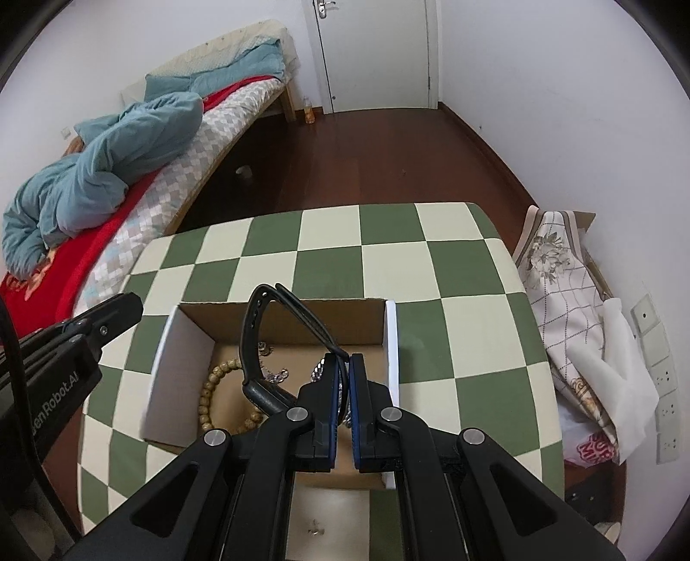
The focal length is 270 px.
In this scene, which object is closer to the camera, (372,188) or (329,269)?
(329,269)

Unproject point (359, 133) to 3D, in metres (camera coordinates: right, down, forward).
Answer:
(0.105, -1.041, 1.511)

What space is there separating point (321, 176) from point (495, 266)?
115.2cm

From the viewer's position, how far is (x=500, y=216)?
95.8 cm

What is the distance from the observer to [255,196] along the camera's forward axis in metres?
1.21

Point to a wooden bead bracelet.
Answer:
(215, 380)

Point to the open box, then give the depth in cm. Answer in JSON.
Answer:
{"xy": [391, 345], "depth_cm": 15.8}

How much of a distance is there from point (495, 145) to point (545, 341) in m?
1.16

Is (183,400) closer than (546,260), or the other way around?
(183,400)

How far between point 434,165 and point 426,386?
1.31 metres

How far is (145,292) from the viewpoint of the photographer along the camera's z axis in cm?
31.3

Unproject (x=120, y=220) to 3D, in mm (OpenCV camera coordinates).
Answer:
(-478, -156, 404)

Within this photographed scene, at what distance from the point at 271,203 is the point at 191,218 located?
0.46 m

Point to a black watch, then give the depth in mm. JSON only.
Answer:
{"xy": [254, 345], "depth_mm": 132}

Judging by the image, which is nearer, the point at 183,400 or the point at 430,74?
the point at 183,400

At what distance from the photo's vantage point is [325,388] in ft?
0.30

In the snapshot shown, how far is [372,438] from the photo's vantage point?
0.07m

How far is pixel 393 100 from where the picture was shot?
5.636ft

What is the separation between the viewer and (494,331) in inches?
8.89

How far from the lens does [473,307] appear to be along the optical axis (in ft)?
0.80
